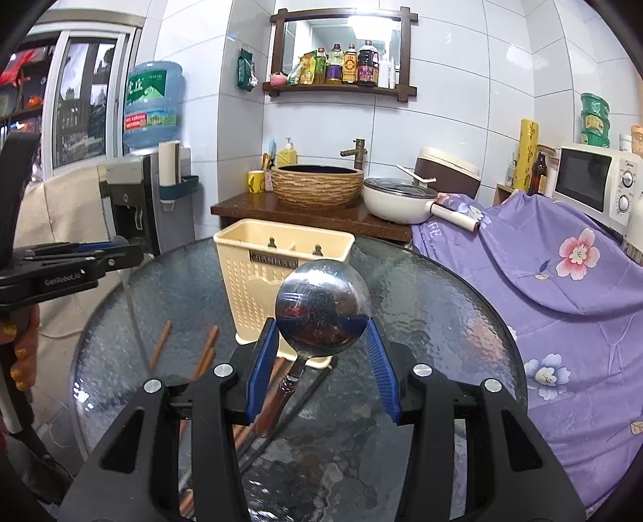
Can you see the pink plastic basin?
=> no
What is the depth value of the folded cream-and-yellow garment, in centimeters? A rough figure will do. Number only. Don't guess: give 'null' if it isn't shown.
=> null
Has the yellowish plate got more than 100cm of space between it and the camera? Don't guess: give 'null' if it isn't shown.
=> null
Point to the woven basin, then give the depth in centimeters. Don't guess: give 'null' if it isn't shown.
=> x=318, y=187, 85cm
what depth is the holder at x=257, y=281 at
Give it in centimeters. A rough figure will do. Number only. Don't guess: give 'null' if it isn't shown.
=> 25
Assess if the surface at x=488, y=342 is at a larger distance from the camera than the surface at x=424, y=236.
=> no
